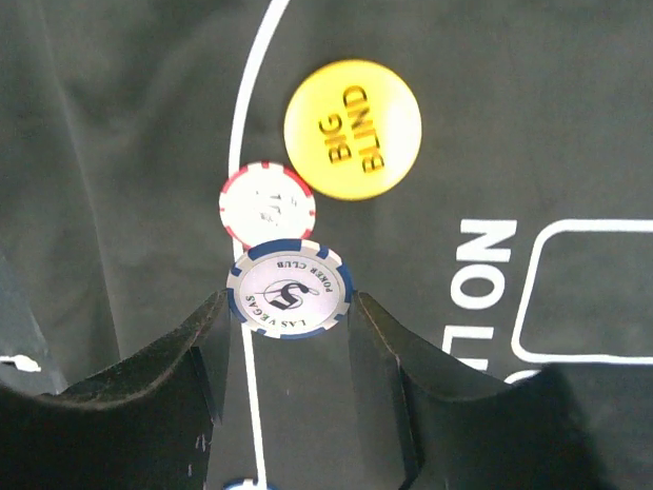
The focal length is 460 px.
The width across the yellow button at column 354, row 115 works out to 0.050 m.
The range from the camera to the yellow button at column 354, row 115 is 0.165 m.
